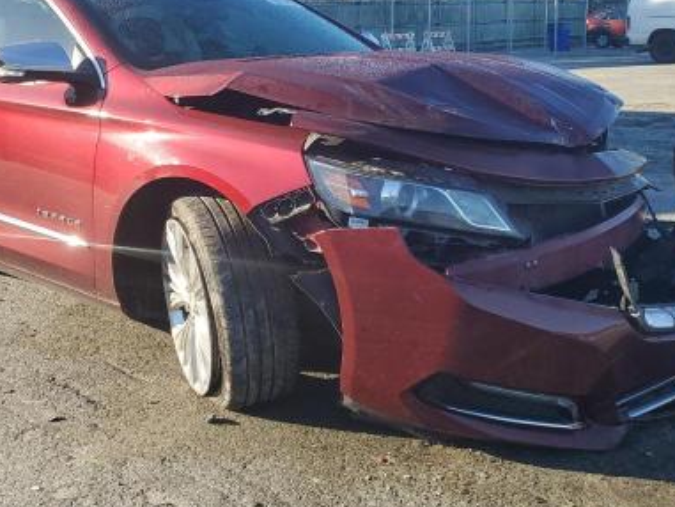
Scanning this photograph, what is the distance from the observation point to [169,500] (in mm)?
2889

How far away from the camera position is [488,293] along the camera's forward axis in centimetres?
282

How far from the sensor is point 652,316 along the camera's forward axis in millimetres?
2857

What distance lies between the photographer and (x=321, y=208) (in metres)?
3.00

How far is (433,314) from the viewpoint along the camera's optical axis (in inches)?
110

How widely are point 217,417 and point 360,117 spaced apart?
3.90 ft

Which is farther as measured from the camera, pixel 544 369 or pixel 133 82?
pixel 133 82

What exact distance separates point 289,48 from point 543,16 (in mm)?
36745

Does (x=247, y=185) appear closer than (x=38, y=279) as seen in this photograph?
Yes

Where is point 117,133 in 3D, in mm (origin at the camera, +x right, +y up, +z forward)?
(-821, 446, 3566)

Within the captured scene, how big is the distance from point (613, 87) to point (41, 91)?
14221 millimetres

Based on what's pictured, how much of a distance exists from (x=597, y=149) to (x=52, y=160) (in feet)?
6.89

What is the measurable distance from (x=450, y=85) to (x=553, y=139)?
0.39m

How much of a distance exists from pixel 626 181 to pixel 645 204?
1.06ft

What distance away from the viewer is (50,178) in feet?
12.7

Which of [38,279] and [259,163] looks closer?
[259,163]

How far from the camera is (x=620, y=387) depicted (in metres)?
2.92

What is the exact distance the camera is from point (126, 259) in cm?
370

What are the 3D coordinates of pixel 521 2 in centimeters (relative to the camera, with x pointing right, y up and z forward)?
(713, 973, 3800)

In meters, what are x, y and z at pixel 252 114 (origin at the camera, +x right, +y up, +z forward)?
(-0.29, 0.47, 3.27)

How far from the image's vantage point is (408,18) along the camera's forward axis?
32889mm
